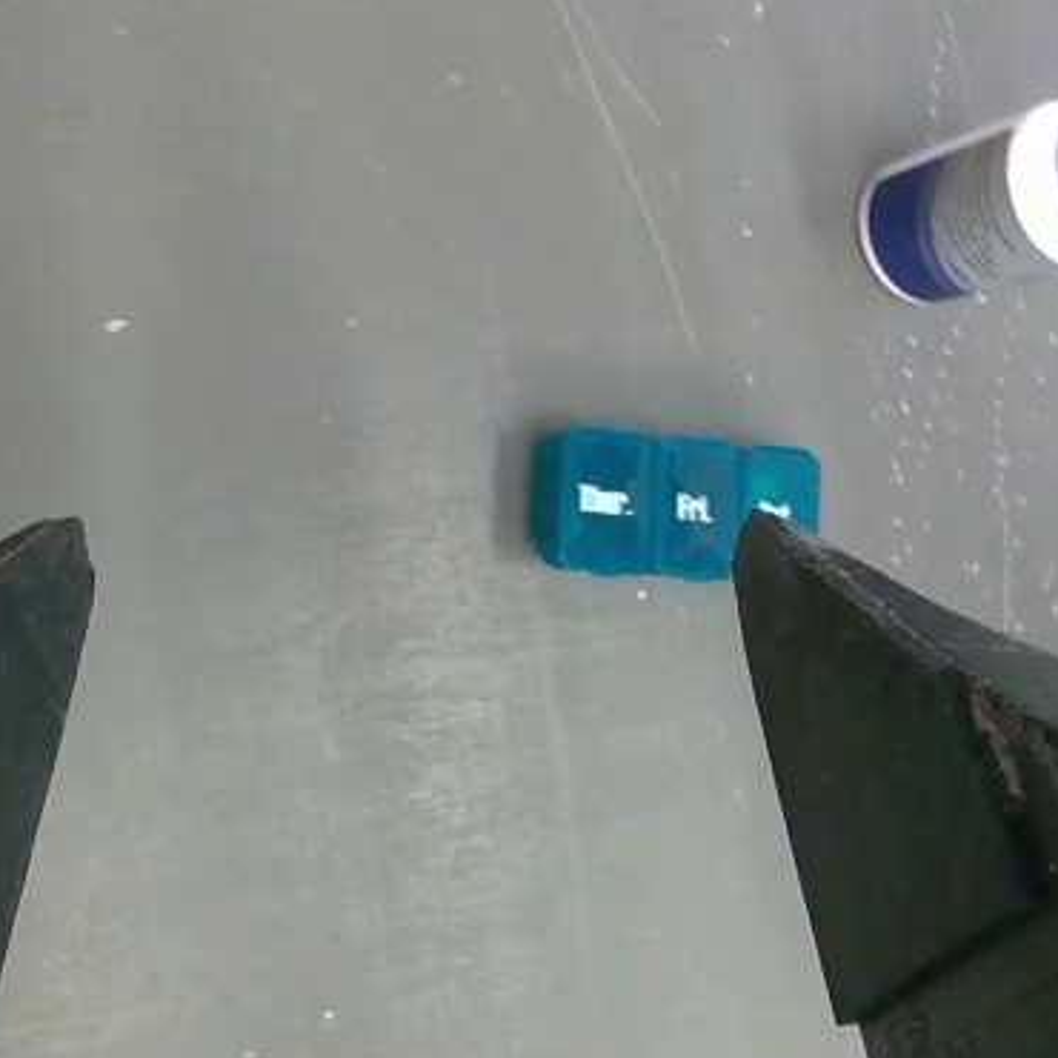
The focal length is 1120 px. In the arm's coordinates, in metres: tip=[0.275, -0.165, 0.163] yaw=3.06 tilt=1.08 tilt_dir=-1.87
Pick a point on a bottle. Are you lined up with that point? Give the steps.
Bottle: pixel (1045, 193)
Where the gripper would land, going straight down: (197, 568)
Gap right in the image ≈ 0.224 m
Gap up in the image ≈ 0.106 m
Image right, in the arm's axes = (cos(yaw), sin(yaw)) = (cos(3.06), sin(3.06)) = (-0.997, 0.082)
Image up, in the arm's axes = (-sin(yaw), cos(yaw)) = (-0.082, -0.997)
Move = gap right × image right + gap up × image up = 0.224 × (-0.997, 0.082) + 0.106 × (-0.082, -0.997) = (-0.232, -0.087) m
New position = tip + move = (0.275, -0.165) + (-0.232, -0.087) = (0.043, -0.252) m
Length of the move = √((-0.232)² + (-0.087)²) = 0.248 m
Lined up (within 0.02 m)? 0.248 ≥ 0.02, so no
